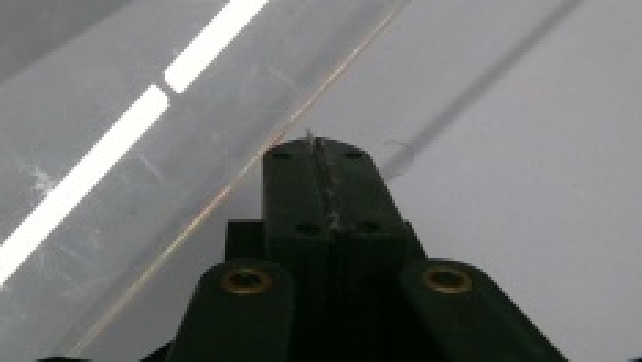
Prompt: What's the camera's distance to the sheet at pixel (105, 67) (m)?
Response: 0.130

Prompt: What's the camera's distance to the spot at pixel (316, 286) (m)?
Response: 0.081

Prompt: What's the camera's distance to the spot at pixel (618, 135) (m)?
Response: 0.149

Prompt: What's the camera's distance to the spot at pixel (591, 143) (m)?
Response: 0.147

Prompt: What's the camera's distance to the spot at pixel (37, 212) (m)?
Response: 0.113

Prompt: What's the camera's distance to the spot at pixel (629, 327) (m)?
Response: 0.128

